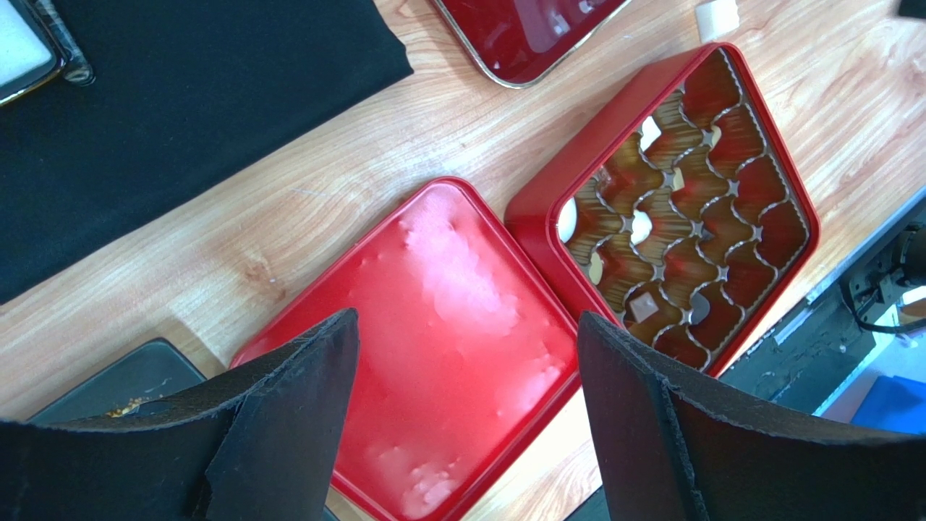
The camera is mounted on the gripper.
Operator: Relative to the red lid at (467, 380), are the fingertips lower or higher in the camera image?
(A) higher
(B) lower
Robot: (A)
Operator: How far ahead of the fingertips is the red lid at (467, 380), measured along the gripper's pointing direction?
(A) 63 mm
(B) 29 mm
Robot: (A)
